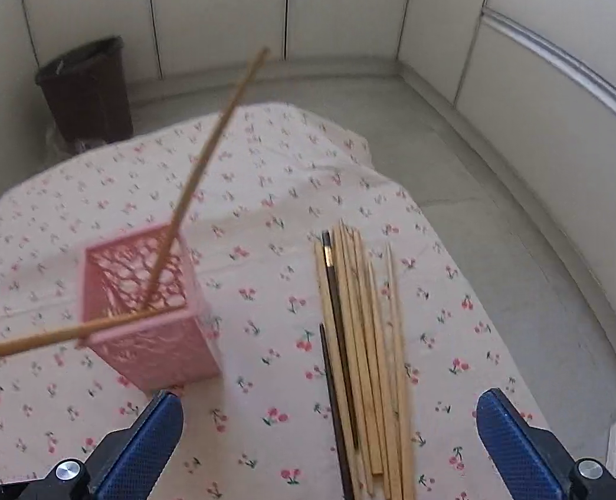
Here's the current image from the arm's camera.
[request] please estimate depth for the spot at (442, 33)
[reply] The scene depth at the spot at (442, 33) is 877 millimetres.
[request] What is the depth value of the spot at (392, 398)?
[reply] The camera's distance to the spot at (392, 398) comes out to 251 millimetres.
[request] Do you think the spot at (277, 69) or the spot at (488, 341) is closer to the camera?
[reply] The nearer to the camera, of the spot at (277, 69) and the spot at (488, 341), is the spot at (488, 341).
[request] Please determine whether the spot at (264, 271) is closer to the camera than the spot at (468, 393). (yes/no)
[reply] No
[request] Give me the depth of the spot at (24, 364).
[reply] The spot at (24, 364) has a depth from the camera of 250 millimetres.
[request] How far apart, point to point, are the spot at (264, 271) and the spot at (277, 69)?
[reply] Measured in 3D, the distance from the spot at (264, 271) to the spot at (277, 69) is 1019 millimetres.
